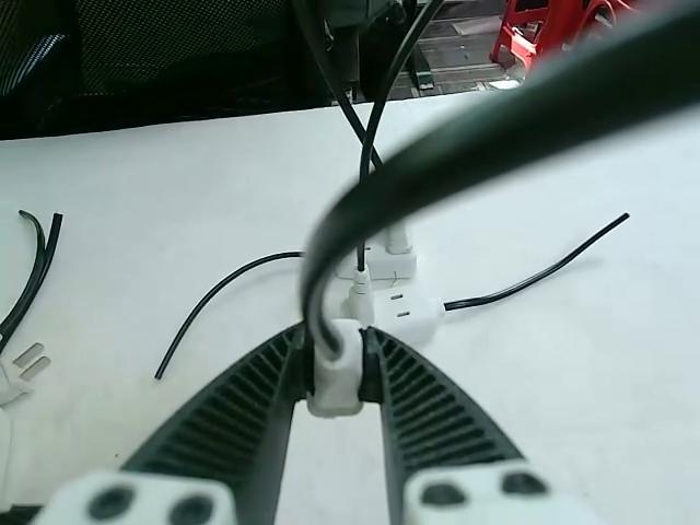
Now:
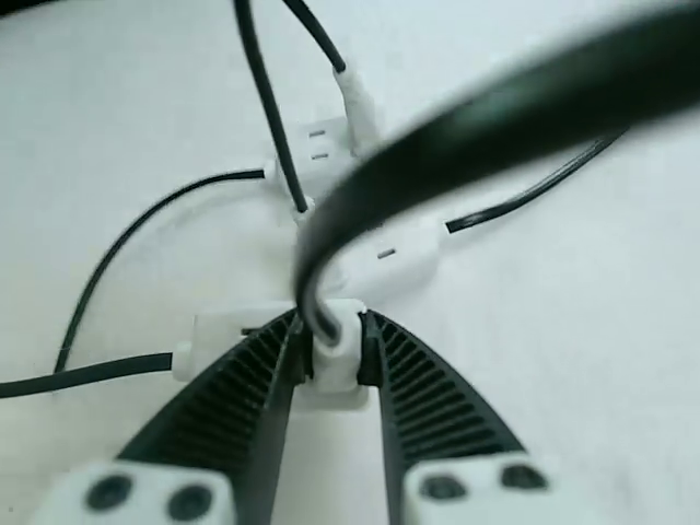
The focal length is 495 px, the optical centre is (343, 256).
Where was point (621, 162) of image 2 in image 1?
[567, 282]
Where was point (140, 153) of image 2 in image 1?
[237, 230]
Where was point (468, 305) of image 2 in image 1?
[456, 358]
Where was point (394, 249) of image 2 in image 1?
[408, 312]
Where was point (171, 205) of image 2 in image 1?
[254, 266]
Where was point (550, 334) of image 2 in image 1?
[510, 383]
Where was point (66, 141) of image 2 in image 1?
[184, 214]
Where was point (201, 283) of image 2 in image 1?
[270, 320]
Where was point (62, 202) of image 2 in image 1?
[176, 254]
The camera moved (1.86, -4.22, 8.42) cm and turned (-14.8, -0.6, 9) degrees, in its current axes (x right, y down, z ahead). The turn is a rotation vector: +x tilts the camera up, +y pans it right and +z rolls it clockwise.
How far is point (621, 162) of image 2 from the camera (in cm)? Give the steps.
Same point in image 1: (567, 282)
Lens distortion: small
Without the rotation = (567, 282) rotated by (14.8, 0.6, -9) degrees = (571, 115)
Disparity in x = 571 − 621 = -50 px
Pixels from centre = 571 − 343 = 228 px
Depth = (focal length × move right − pixels from centre × move ahead) / disparity = (495 × 1.86 − 228 × 8.42) / (-50) = (920.7 − 1919.76) / (-50) = -999.06 / (-50) = 20.0 cm
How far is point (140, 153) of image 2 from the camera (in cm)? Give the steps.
Same point in image 1: (237, 230)
Lens distortion: small
Without the rotation = (237, 230) rotated by (14.8, 0.6, -9) degrees = (225, 115)
Disparity in x = 225 − 140 = 85 px
Pixels from centre = 225 − 343 = -118 px
Depth = (focal length × move right − pixels from centre × move ahead) / disparity = (495 × 1.86 − (-118) × 8.42) / 85 = (920.7 − (-993.56)) / 85 = 1914.26 / 85 = 22.5 cm
